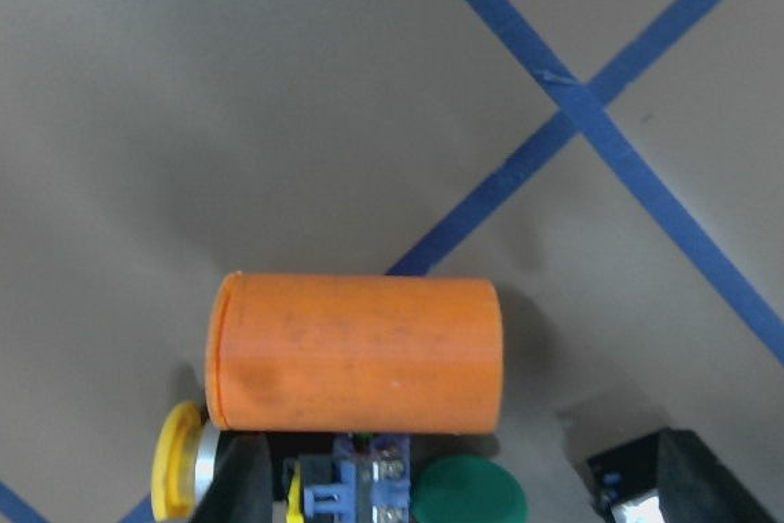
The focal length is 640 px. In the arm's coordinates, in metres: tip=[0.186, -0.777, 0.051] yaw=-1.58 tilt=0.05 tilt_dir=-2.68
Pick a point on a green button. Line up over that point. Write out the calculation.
Green button: pixel (468, 501)
Where the gripper would land: (453, 416)
Gap right in the image ~ 0.005 m
Gap up in the image ~ -0.039 m
Image right, in the arm's axes = (cos(yaw), sin(yaw)) = (cos(-1.58), sin(-1.58)) = (-0.009, -1.000)
Image up, in the arm's axes = (-sin(yaw), cos(yaw)) = (1.000, -0.009)
Move = gap right * image right + gap up * image up = 0.005 * (-0.009, -1.000) + (-0.039) * (1.000, -0.009) = (-0.039, -0.005) m
New position = tip + move = (0.186, -0.777) + (-0.039, -0.005) = (0.147, -0.782) m
Length of the move = sqrt((-0.039)**2 + (-0.005)**2) = 0.039 m
Already lined up (within 0.02 m)? 0.039 >= 0.02, so no
